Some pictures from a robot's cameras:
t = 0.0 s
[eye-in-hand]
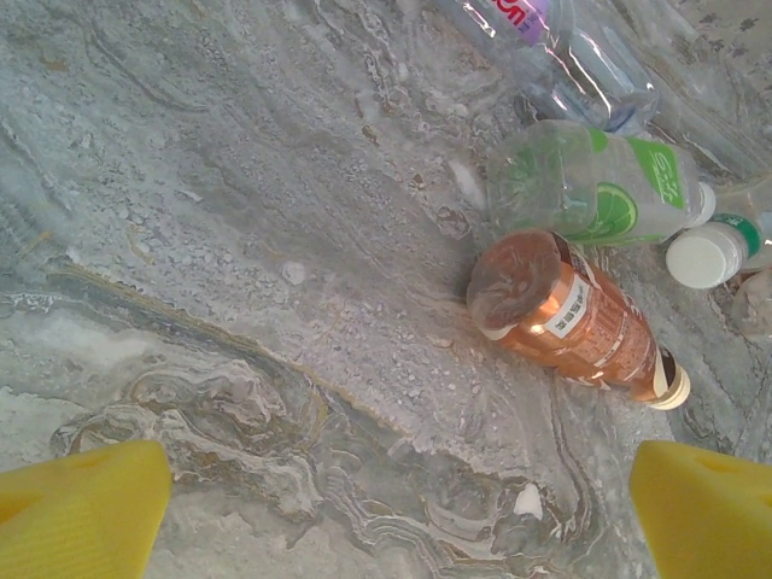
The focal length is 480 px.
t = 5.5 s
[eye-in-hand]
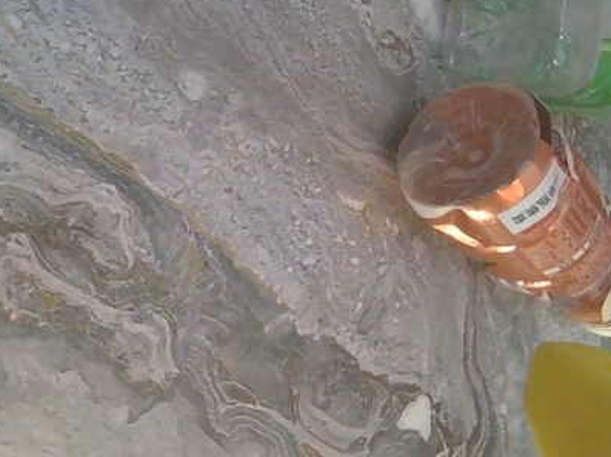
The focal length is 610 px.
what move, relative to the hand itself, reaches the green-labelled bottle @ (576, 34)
0.125 m right, 0.016 m up and 0.145 m forward
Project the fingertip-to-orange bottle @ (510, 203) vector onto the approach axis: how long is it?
approximately 0.104 m
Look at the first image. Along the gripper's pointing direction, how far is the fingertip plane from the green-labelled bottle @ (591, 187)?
approximately 0.160 m
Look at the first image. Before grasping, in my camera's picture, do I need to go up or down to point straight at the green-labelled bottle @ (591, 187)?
up
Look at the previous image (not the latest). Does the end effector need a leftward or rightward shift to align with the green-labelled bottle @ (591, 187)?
right
